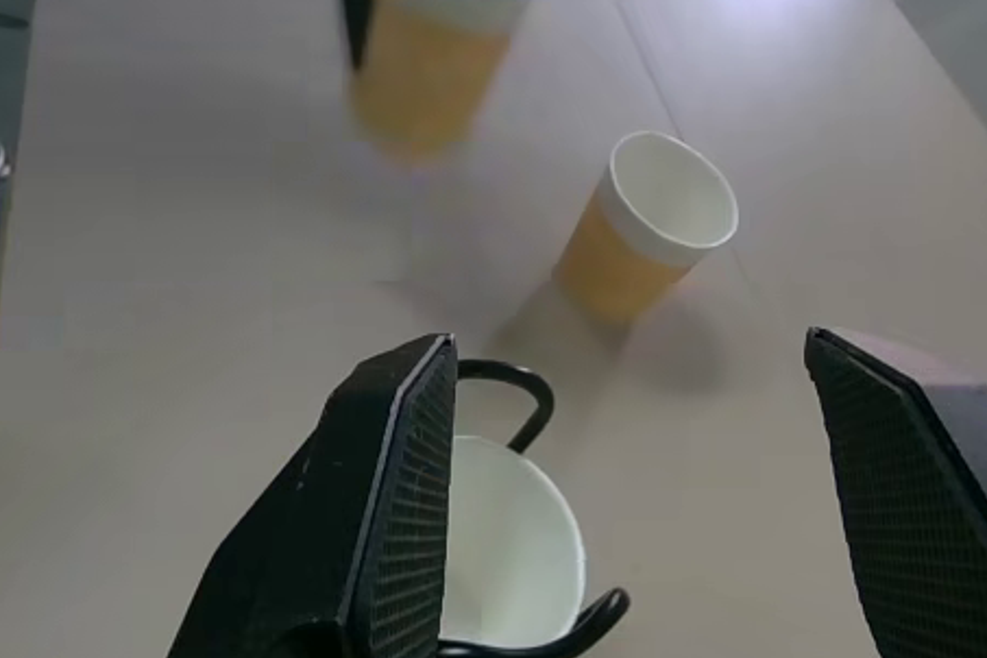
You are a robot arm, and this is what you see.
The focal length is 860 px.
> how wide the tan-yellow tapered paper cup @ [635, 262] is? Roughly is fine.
6 centimetres
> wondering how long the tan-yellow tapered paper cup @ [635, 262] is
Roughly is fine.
10 centimetres
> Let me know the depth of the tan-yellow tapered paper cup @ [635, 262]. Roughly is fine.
43 centimetres
